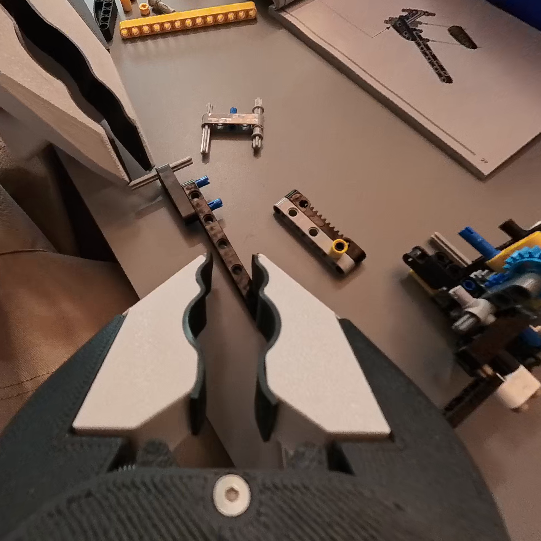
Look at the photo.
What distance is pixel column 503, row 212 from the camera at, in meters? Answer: 0.193 m or so.
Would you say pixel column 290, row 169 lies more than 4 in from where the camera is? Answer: yes
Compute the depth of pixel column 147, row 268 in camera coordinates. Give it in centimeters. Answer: I'd say 16.2 cm.
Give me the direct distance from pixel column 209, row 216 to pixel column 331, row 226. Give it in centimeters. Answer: They're about 7.0 cm apart.
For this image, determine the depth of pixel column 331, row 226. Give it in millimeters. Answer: Around 182 mm.
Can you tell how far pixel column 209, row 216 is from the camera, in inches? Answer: About 6.6 in from the camera.
